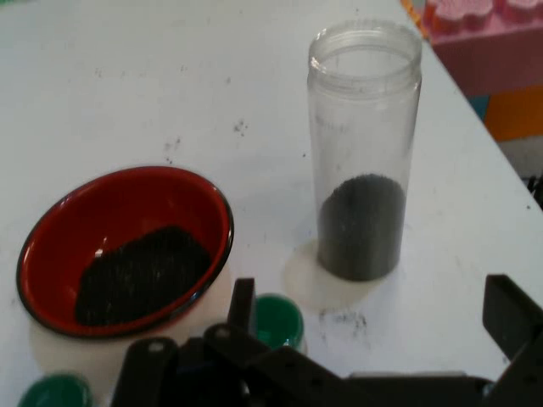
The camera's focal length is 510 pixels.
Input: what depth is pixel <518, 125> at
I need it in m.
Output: 1.266 metres from the camera.
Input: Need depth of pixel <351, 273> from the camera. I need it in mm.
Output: Looks like 388 millimetres.
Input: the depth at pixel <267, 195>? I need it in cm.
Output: Depth: 47.0 centimetres.
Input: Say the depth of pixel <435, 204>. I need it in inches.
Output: Estimated at 17.2 inches.
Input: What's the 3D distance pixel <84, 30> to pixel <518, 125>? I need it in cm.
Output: Straight line: 102.1 centimetres.
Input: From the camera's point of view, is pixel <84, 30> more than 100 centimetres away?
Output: no
